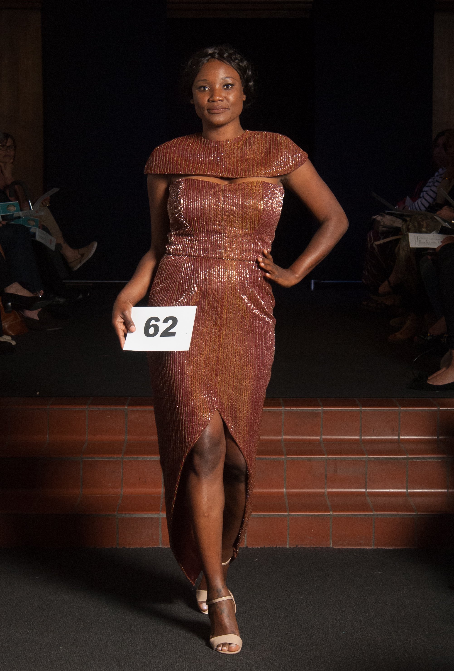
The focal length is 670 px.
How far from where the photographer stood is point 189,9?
751cm

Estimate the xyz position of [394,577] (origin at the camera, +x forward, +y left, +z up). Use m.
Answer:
(2.23, -0.56, -0.81)

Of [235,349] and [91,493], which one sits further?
[91,493]

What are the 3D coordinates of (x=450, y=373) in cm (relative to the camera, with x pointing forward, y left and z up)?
(310, -104, -17)

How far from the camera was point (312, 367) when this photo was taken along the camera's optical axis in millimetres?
3605

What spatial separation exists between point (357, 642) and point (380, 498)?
84cm

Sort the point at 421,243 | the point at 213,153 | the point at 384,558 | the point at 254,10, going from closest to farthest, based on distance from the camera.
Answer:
the point at 213,153 < the point at 384,558 < the point at 421,243 < the point at 254,10

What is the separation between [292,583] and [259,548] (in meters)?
0.32

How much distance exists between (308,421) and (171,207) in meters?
1.27

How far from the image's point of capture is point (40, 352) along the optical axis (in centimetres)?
404

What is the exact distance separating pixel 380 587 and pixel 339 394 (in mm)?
1017

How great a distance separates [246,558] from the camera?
7.87 feet

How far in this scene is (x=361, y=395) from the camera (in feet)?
9.86

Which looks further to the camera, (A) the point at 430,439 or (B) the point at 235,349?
(A) the point at 430,439

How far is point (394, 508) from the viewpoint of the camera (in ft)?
8.35

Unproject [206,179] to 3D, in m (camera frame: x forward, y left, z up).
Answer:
(1.82, 0.05, 0.43)

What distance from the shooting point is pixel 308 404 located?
280 centimetres

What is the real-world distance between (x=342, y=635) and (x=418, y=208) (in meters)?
3.74

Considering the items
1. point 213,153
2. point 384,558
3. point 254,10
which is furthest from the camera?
point 254,10

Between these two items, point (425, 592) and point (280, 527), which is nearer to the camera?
point (425, 592)

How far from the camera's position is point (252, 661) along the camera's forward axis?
175 cm

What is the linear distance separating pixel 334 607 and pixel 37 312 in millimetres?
3605

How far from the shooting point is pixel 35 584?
218 cm
